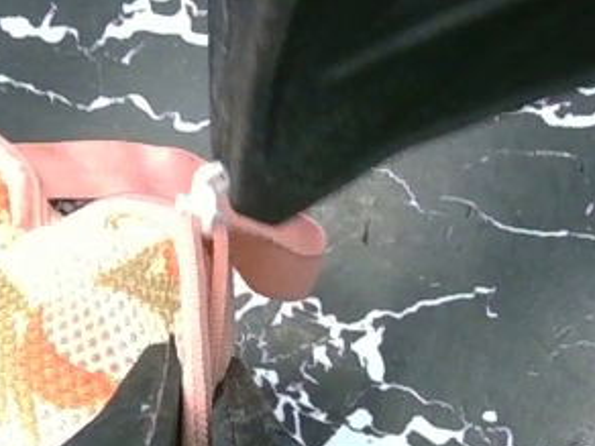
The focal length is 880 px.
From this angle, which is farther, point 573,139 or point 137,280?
point 573,139

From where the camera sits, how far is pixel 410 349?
12.16 inches

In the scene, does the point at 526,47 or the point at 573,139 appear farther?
the point at 573,139

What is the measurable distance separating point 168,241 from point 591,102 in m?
0.22

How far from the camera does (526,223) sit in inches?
12.41

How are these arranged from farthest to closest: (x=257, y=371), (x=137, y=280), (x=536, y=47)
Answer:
(x=257, y=371) > (x=137, y=280) > (x=536, y=47)

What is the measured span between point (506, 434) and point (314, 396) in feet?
0.21

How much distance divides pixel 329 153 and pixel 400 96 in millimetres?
14

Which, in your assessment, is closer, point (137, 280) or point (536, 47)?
point (536, 47)

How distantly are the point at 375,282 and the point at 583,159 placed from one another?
0.273ft

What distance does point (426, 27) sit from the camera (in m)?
0.11

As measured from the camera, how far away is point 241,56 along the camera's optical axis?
118mm

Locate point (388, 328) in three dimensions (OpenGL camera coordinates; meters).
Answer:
(0.031, -0.037, -0.311)

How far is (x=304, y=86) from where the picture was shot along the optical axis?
11.9cm

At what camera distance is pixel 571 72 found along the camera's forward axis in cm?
12.3

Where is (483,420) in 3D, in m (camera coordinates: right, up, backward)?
(0.062, -0.067, -0.301)

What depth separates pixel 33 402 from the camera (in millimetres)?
158

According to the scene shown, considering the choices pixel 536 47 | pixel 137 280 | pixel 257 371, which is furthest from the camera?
pixel 257 371

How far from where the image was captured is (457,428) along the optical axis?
30.1 centimetres

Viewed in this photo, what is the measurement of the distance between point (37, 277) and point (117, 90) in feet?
0.63

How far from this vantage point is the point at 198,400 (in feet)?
0.40

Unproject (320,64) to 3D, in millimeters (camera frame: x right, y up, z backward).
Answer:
(3, 21, -117)

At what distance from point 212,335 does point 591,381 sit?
0.20 meters
